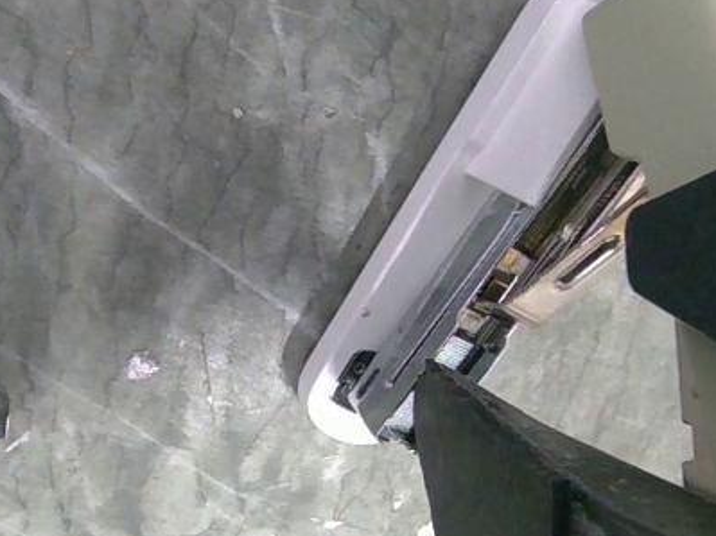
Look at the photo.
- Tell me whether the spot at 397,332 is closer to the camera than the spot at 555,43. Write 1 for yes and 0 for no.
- 0
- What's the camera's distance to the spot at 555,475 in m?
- about 0.092 m
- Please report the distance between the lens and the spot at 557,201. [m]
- about 0.153 m
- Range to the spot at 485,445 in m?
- about 0.110 m
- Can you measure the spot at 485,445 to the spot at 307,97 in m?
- about 0.075 m
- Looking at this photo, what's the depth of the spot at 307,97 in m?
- about 0.150 m
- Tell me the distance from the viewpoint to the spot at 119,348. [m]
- about 0.153 m
